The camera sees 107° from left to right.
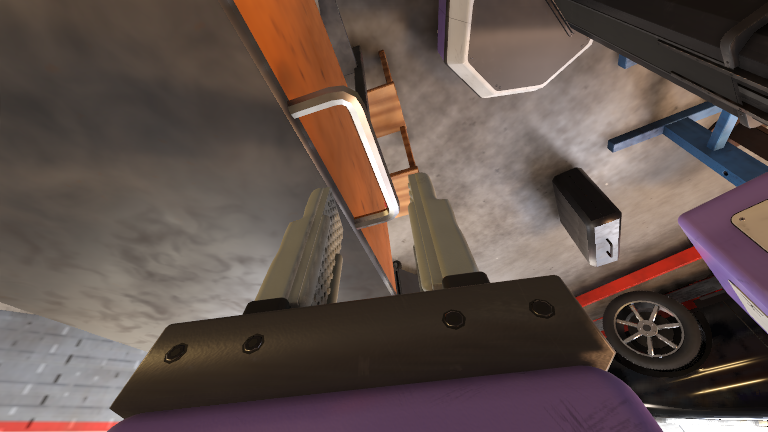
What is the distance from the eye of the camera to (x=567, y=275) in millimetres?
2618

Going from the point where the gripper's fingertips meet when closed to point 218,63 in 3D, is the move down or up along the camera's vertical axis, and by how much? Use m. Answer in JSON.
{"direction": "up", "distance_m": 0.077}

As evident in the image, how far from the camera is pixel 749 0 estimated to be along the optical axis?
1.261 ft

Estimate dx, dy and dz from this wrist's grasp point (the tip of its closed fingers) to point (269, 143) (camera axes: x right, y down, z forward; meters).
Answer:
(-0.072, -0.043, 0.042)

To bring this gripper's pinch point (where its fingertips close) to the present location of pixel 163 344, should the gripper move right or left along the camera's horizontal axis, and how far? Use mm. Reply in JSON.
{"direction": "left", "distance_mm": 45}

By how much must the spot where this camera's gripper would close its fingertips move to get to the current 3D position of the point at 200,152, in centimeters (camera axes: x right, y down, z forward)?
(-11.9, -3.6, 4.2)

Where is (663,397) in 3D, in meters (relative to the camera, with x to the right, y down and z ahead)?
(2.075, 1.347, 2.137)

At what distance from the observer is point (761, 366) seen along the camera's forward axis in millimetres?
1859

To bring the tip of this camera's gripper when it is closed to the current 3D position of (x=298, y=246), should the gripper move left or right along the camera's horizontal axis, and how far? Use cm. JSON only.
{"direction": "left", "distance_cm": 2.6}

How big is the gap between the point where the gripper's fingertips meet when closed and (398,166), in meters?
1.40

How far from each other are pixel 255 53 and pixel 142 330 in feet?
1.33

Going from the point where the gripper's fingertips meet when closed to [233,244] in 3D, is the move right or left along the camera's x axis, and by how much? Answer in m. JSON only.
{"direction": "left", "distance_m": 0.135}

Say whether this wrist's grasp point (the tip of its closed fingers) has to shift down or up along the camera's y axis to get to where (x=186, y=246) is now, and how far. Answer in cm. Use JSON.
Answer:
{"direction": "down", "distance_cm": 3.5}

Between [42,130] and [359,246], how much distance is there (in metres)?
0.23

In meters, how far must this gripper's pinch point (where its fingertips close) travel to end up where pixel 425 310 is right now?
0.10

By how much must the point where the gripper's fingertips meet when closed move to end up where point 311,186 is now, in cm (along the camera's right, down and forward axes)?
(-5.2, -1.7, 7.3)

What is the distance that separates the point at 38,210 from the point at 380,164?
261 mm

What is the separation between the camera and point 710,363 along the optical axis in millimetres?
2022

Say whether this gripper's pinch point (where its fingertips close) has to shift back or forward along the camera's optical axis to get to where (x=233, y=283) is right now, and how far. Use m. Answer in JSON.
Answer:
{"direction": "forward", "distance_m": 0.162}

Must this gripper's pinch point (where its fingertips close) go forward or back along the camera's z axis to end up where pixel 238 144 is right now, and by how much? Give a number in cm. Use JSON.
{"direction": "forward", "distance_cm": 4.0}
